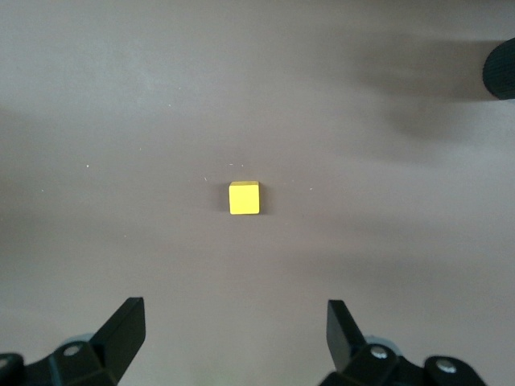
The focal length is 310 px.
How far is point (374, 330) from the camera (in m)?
0.610
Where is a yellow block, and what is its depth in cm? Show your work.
Pixel: (244, 192)
Endpoints: (229, 197), (258, 197)
Span in the image = 258 - 229 = 29 px
Real span: about 4.8 cm
Distance from the camera = focal length * real span / span in the image = 310 * 4.8 / 29 = 51.3 cm
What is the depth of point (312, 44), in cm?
52.0
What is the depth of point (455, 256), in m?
0.579
